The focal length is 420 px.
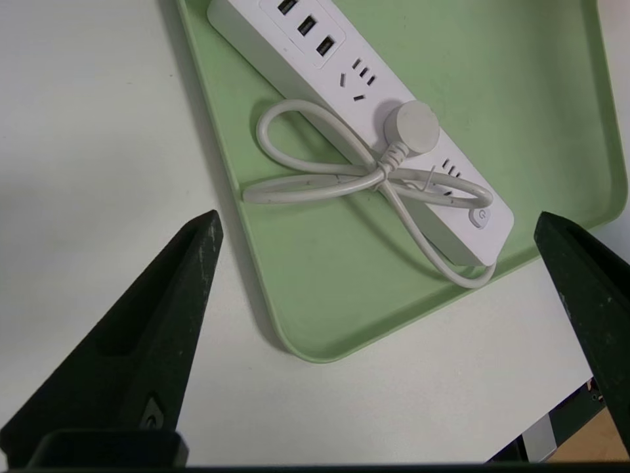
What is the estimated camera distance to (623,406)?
81 mm

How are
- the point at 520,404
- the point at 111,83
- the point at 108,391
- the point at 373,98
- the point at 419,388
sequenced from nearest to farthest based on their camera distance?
the point at 108,391, the point at 111,83, the point at 373,98, the point at 419,388, the point at 520,404

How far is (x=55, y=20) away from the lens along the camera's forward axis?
0.686 ft

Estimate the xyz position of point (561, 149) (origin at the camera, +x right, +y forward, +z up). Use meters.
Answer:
(0.223, 0.366, 0.079)

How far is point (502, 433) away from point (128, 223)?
0.318 m

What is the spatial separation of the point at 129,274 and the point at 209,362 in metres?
0.063

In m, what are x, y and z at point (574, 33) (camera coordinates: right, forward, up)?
(0.244, 0.379, 0.191)

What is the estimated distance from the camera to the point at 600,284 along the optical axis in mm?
86

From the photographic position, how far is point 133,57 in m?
0.223

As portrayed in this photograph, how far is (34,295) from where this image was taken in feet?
0.667

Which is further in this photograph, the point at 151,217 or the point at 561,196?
the point at 561,196

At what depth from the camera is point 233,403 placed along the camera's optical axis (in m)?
0.241

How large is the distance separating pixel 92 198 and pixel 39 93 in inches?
2.08

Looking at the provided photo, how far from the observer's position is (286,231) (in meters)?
0.253

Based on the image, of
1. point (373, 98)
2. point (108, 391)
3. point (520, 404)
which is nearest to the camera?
point (108, 391)

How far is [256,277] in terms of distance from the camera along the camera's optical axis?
24.8cm

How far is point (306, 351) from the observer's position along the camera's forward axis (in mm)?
256

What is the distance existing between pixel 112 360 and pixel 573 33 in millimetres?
462

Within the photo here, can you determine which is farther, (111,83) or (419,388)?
(419,388)

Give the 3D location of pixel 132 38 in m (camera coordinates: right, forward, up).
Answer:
(-0.093, 0.223, 0.101)

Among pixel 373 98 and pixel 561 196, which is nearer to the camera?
pixel 373 98

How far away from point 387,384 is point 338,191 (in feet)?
0.472

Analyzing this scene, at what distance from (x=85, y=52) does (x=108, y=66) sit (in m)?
0.011
